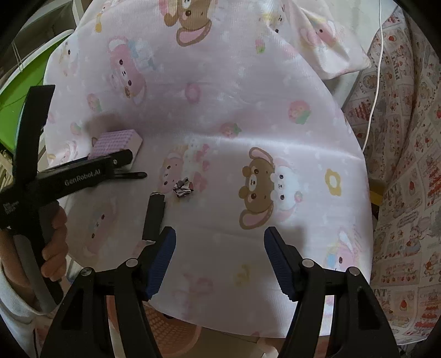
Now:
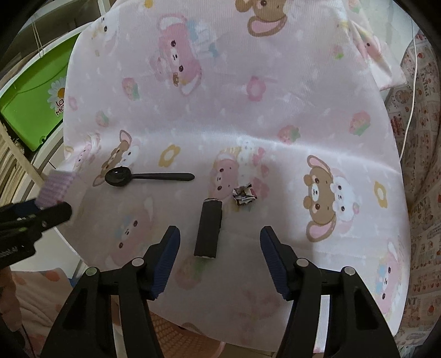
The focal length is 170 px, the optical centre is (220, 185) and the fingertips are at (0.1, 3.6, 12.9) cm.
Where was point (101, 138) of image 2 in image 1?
[77, 145]
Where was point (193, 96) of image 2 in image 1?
[143, 105]
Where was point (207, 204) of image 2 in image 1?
[152, 197]
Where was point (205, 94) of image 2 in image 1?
[152, 103]
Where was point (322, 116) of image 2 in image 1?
[257, 109]
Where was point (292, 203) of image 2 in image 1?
[228, 193]
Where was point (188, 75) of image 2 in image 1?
[136, 88]
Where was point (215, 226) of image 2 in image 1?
[159, 216]
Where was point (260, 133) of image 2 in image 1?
[204, 131]
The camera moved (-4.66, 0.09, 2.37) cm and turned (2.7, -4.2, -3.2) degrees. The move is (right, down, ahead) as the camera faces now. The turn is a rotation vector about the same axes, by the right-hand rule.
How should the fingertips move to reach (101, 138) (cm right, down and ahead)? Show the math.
Same point in image 1: (77, 145)
Lens distortion: too large to triangulate
Depth by eye ~ 23.1 cm
Right of the camera ~ -20.5 cm
Down from the camera ~ -8.0 cm
Offset = (right, down, depth) - fingertips = (-20.5, -8.0, 23.1) - (0.1, 3.6, 12.9) = (-20.6, -11.6, 10.2) cm
Between the fingers? no
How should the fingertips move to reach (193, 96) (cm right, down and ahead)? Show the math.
Same point in image 1: (143, 105)
Lens distortion: too large to triangulate
Depth by eye ~ 16.4 cm
Right of the camera ~ -2.9 cm
Down from the camera ~ -9.6 cm
Offset = (right, down, depth) - fingertips = (-2.9, -9.6, 16.4) - (0.1, 3.6, 12.9) = (-3.0, -13.2, 3.5) cm
Between the fingers? no
